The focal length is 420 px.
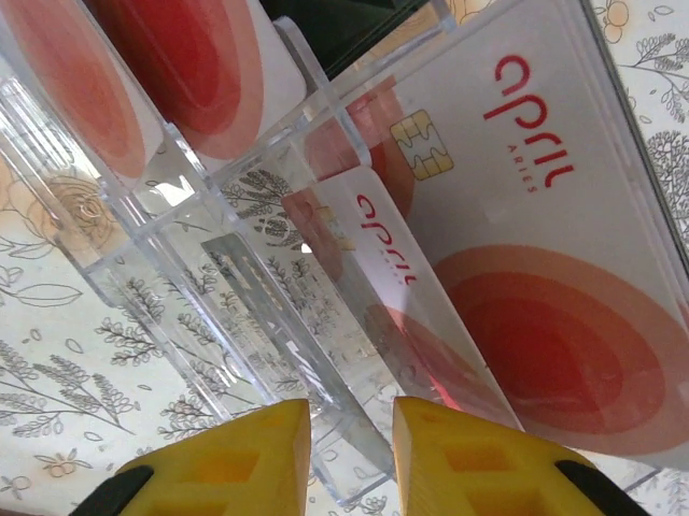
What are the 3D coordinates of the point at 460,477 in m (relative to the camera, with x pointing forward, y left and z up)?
(0.060, -0.016, -0.031)

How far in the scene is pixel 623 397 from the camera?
74 mm

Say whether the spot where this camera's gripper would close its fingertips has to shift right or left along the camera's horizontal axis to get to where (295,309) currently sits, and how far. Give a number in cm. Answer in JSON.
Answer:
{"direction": "left", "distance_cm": 2.2}

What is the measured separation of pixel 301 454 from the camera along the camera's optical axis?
0.259 ft

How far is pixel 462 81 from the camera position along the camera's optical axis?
0.221 ft

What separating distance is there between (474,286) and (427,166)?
0.026m

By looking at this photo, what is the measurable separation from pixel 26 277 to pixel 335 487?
14.8 centimetres

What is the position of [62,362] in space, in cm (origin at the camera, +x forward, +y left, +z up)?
(15.3, 10.5, -3.9)

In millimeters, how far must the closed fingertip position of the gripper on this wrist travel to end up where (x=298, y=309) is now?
78

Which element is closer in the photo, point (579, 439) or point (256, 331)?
point (579, 439)

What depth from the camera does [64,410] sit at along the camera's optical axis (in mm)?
157

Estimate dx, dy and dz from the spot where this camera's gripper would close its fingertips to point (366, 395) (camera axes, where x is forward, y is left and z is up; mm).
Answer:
(87, -7, -23)

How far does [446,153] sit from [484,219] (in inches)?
0.55

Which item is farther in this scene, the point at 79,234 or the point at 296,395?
the point at 296,395

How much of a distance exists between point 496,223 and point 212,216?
11.1 cm

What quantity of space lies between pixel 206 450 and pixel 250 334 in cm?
9.7

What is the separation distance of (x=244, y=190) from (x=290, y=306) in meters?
0.048

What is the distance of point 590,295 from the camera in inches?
2.76

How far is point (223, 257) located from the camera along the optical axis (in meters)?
0.158

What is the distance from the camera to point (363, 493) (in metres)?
0.185

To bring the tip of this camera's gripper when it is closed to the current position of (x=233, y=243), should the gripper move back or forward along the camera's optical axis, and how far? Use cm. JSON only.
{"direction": "forward", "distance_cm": 6.5}

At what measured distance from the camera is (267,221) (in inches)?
6.25

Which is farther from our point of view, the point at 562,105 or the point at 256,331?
the point at 256,331

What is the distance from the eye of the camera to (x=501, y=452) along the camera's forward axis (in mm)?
69

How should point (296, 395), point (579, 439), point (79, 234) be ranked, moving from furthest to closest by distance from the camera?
1. point (296, 395)
2. point (79, 234)
3. point (579, 439)

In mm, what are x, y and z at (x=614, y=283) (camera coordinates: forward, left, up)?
(67, -43, -4)

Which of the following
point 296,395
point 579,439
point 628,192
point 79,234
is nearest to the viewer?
point 628,192
